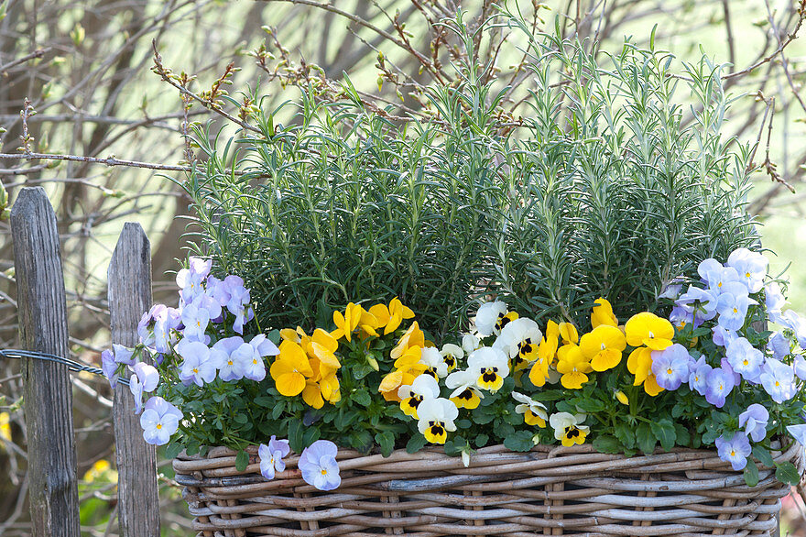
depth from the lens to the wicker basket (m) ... 1.18
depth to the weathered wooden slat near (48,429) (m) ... 1.31
